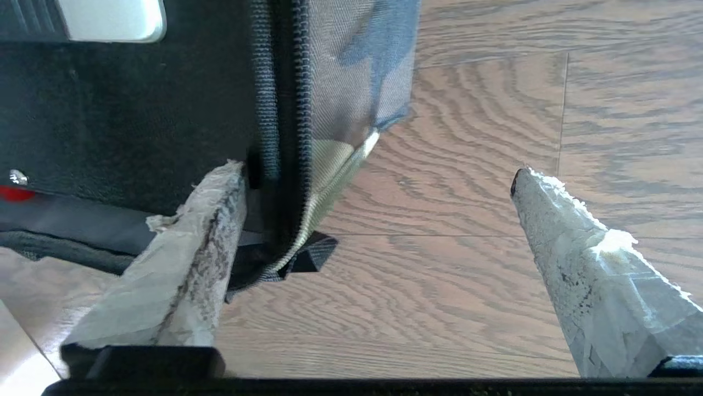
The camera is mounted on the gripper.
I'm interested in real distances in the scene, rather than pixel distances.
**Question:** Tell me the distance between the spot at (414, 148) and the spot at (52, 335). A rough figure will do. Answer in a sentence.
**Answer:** Measured in 3D, the distance from the spot at (414, 148) to the spot at (52, 335) is 619 millimetres.

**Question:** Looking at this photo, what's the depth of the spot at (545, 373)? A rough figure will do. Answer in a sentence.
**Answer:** The camera is separated from the spot at (545, 373) by 335 millimetres.

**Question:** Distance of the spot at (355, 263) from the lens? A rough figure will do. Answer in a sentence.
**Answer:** From where the picture was taken, the spot at (355, 263) is about 331 millimetres away.

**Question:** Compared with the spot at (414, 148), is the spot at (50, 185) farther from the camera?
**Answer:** no

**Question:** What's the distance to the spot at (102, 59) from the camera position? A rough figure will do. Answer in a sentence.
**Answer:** The scene depth at the spot at (102, 59) is 122 millimetres.

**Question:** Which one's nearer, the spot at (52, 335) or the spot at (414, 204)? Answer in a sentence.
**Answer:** Of the two, the spot at (52, 335) and the spot at (414, 204), the one nearest the camera is the spot at (414, 204).

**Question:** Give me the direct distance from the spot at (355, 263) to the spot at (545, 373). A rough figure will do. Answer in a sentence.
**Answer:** The direct distance between the spot at (355, 263) and the spot at (545, 373) works out to 212 millimetres.

